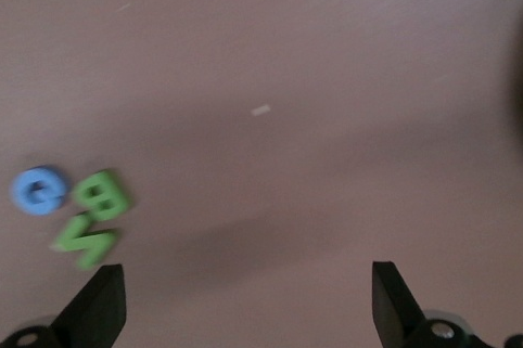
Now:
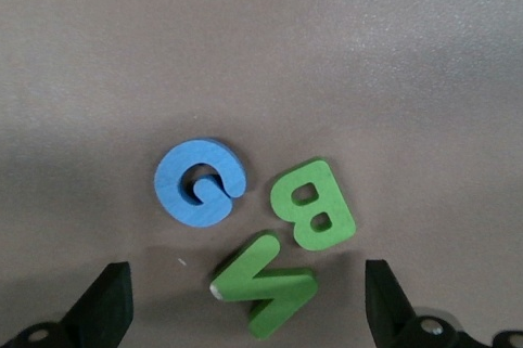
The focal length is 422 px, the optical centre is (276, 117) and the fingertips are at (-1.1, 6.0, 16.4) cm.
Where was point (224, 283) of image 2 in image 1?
[60, 243]
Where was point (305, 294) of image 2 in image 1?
[107, 242]
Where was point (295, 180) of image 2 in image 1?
[91, 183]
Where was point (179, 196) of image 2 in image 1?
[27, 200]
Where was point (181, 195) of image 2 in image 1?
[28, 200]
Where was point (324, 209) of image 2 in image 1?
[108, 197]
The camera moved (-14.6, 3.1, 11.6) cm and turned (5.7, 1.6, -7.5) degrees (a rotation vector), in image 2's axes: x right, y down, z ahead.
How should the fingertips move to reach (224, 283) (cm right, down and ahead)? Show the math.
Match in image 1: (60, 243)
Lens distortion: small
Without the rotation = (60, 243) rotated by (-5.7, -1.6, 7.5) degrees = (19, 261)
Disparity in x = 19 - 224 = -205 px
Pixels from centre = 19 - 276 = -257 px
Depth = (focal length · move right - pixels from centre · move ahead) / disparity = (422 · (-14.6) - (-257) · 11.6) / (-205) = (-6161.2 - (-2981.2)) / (-205) = -3180 / (-205) = 15.5 cm
Right of the camera = (x - centre x) · depth / focal length = (224 - 276) · 15.5 / 422 = -1.9 cm
Down from the camera = (y - centre y) · depth / focal length = (283 - 117) · 15.5 / 422 = 6.1 cm
From the fingertips = (right, down, depth) - fingertips = (-1.9, 6.1, 15.5) - (-1.1, 6.0, 16.4) = (-0.8, 0.1, -0.9) cm
Between the fingers? yes
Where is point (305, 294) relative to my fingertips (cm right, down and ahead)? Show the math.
Match in image 1: (107, 242)
Lens distortion: small
Without the rotation = (107, 242) rotated by (-5.7, -1.6, 7.5) degrees = (69, 266)
Disparity in x = 69 - 305 = -236 px
Pixels from centre = 69 - 276 = -207 px
Depth = (focal length · move right - pixels from centre · move ahead) / disparity = (422 · (-14.6) - (-207) · 11.6) / (-236) = (-6161.2 - (-2401.2)) / (-236) = -3760 / (-236) = 15.9 cm
Right of the camera = (x - centre x) · depth / focal length = (305 - 276) · 15.9 / 422 = 1.1 cm
Down from the camera = (y - centre y) · depth / focal length = (294 - 117) · 15.9 / 422 = 6.7 cm
From the fingertips = (right, down, depth) - fingertips = (1.1, 6.7, 15.9) - (-1.1, 6.0, 16.4) = (2.2, 0.7, -0.5) cm
Between the fingers? maybe
